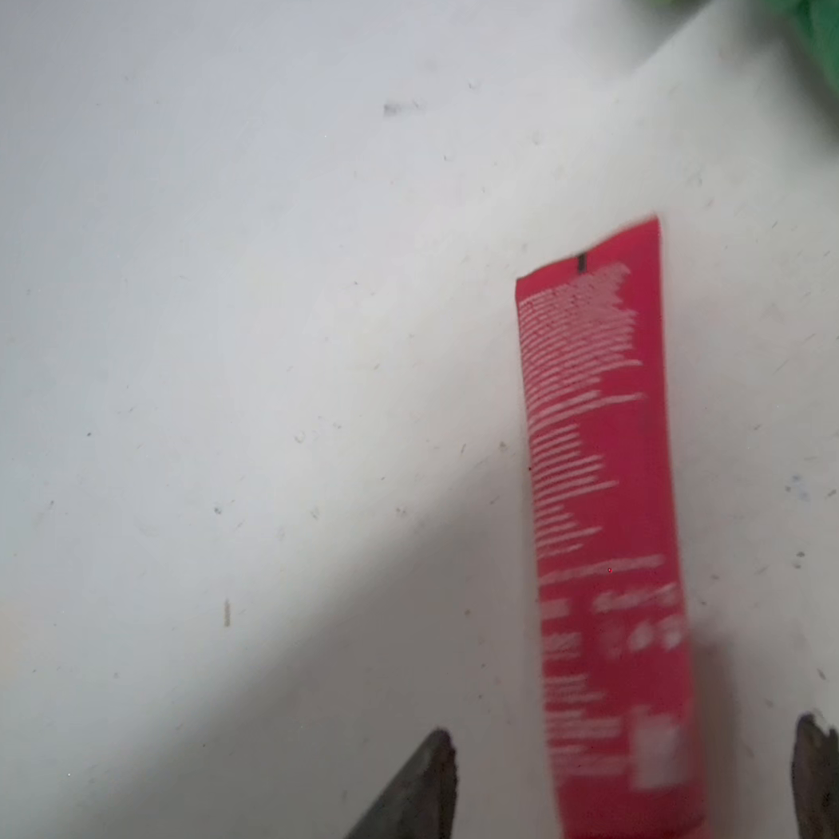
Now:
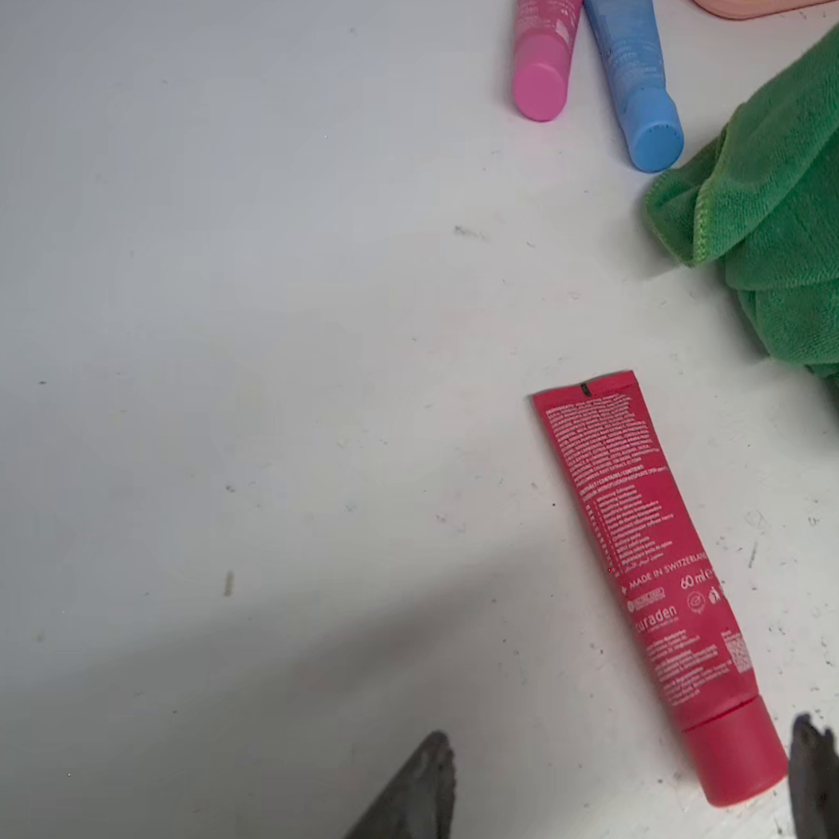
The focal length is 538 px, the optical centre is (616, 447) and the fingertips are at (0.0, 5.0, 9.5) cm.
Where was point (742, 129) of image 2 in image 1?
out of view
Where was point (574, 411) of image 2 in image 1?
[547, 300]
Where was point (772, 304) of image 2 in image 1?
out of view
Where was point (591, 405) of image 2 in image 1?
[573, 287]
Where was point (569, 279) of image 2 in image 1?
[531, 112]
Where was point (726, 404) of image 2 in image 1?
[796, 233]
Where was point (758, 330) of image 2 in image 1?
[829, 75]
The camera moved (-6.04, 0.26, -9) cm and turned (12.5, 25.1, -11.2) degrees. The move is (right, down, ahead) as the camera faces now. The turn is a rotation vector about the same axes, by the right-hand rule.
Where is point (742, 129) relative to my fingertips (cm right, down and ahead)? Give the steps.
Same point in image 1: out of view, so can't triangulate
Depth by eye: about 21.2 cm
Right of the camera: about 5.0 cm
Down from the camera: about -11.7 cm
From the fingertips = (right, down, depth) - fingertips = (5.0, -11.7, 21.2) - (0.0, 5.0, 9.5) = (5.0, -16.7, 11.7) cm
Between the fingers? no
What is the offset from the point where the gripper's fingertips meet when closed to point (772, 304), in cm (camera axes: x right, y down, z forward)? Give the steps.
Same point in image 1: out of view, so can't triangulate
Depth by eye: about 21.9 cm
Right of the camera: about 6.3 cm
Down from the camera: about -5.4 cm
From the fingertips = (right, down, depth) - fingertips = (6.3, -5.4, 21.9) - (0.0, 5.0, 9.5) = (6.3, -10.4, 12.4) cm
Between the fingers? no
